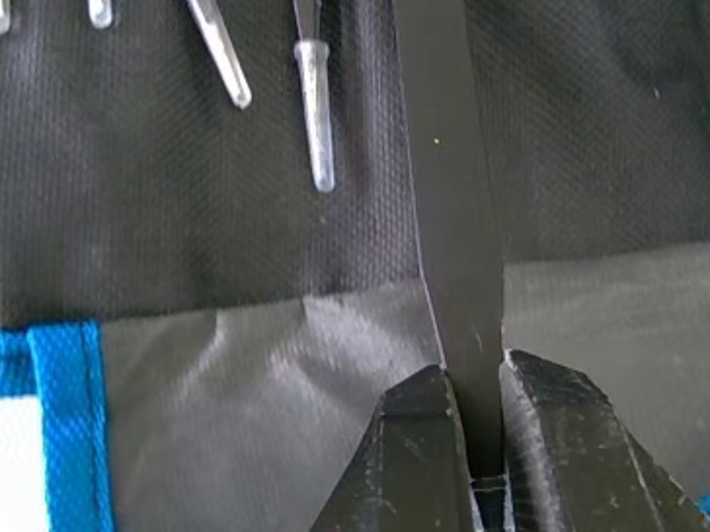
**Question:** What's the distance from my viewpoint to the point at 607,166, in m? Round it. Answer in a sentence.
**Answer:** The point at 607,166 is at a depth of 0.14 m.

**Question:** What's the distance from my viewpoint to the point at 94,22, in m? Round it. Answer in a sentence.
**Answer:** The point at 94,22 is at a depth of 0.13 m.

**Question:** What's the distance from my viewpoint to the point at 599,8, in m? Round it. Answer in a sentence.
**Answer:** The point at 599,8 is at a depth of 0.14 m.

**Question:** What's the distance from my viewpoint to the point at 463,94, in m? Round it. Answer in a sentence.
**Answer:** The point at 463,94 is at a depth of 0.11 m.

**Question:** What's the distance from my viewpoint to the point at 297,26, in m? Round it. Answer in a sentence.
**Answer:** The point at 297,26 is at a depth of 0.14 m.

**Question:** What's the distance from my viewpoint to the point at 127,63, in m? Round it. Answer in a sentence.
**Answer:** The point at 127,63 is at a depth of 0.13 m.

